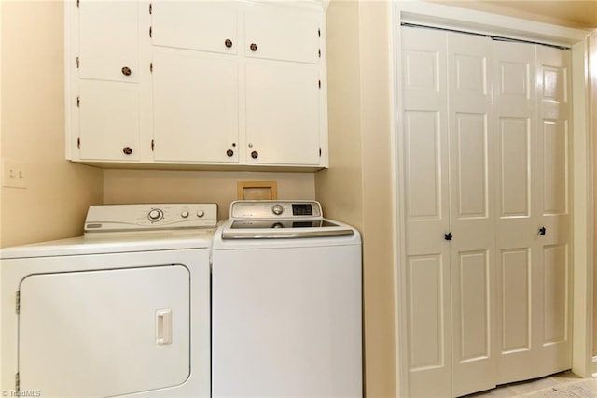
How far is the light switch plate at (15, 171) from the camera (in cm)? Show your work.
Opposite edges: (13, 160), (13, 187)
Physical size ≈ 12.1 cm
Size in pixels = 187 − 160 = 27 px
Focal length ≈ 240 px
Distance = focal length × physical size ÷ size in pixels = 240 × 12.1 ÷ 27 = 107.6 cm
